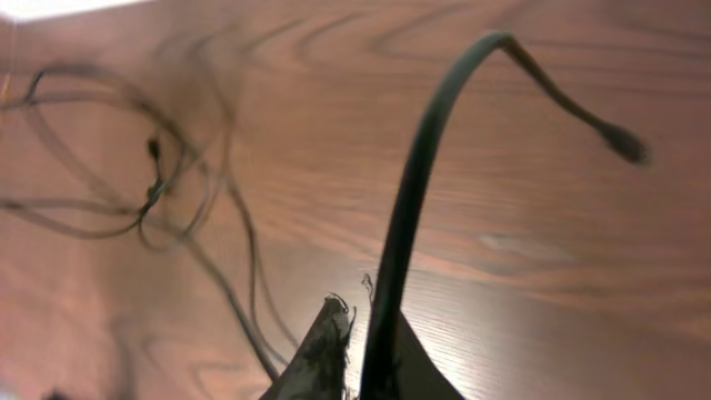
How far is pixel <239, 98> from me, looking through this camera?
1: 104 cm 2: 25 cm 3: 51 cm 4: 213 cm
3: 51 cm
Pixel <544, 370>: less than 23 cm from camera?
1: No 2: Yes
1: No
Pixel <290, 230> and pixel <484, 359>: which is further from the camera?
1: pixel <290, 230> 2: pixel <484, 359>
1: pixel <290, 230>
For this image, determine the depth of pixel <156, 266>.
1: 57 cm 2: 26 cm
1: 57 cm
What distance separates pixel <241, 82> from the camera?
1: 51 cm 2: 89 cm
1: 51 cm
